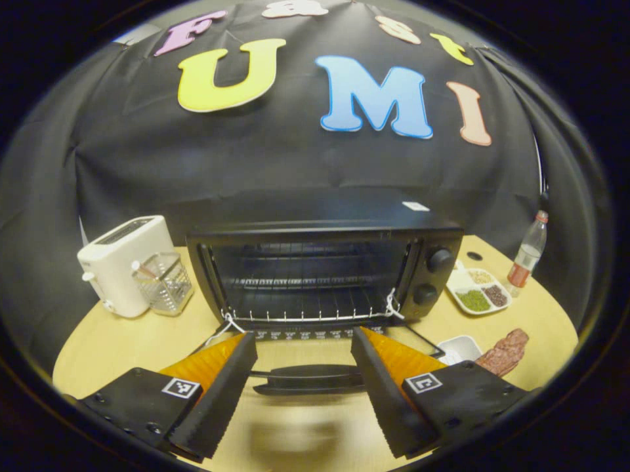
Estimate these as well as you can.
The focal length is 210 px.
Depth of the white tray at pixel x=457, y=346 from the viewer? Report lengths in cm. A rough figure will do. Answer in a sentence.
The white tray at pixel x=457, y=346 is at a depth of 21 cm.
How far apart are the white tray at pixel x=457, y=346 and the spot at pixel x=203, y=313 in real space, point to point? Report lengths in cm. A rough figure will do. Answer in a sentence.
From the white tray at pixel x=457, y=346 to the spot at pixel x=203, y=313 it is 44 cm.
In this photo, does the spot at pixel x=227, y=130 lie less than 80 cm from the point the shot was taken from? Return a boolean.
True
i need the depth for the spot at pixel x=390, y=368
Report lengths in cm. A rough figure will do. Answer in a sentence.
As far as I can tell, the spot at pixel x=390, y=368 is 8 cm from the camera.
Of the spot at pixel x=359, y=136 and the spot at pixel x=466, y=303, which has the smaller depth? Answer in a sentence.
Of the spot at pixel x=359, y=136 and the spot at pixel x=466, y=303, the lower depth value goes to the spot at pixel x=466, y=303.
